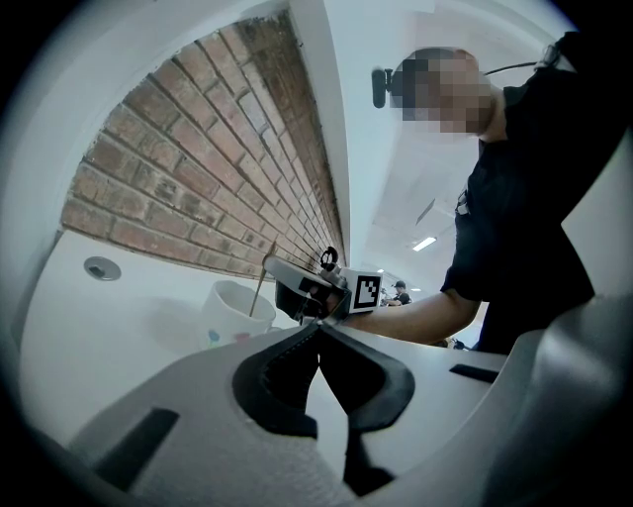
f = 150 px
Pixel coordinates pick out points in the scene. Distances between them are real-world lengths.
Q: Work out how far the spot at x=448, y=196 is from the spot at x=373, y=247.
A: 3.24 metres
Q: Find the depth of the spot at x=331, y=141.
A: 0.57 metres
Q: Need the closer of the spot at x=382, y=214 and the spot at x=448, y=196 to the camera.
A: the spot at x=448, y=196
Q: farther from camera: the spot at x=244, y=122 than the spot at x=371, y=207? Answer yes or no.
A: no
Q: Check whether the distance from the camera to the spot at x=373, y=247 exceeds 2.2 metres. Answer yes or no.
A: yes
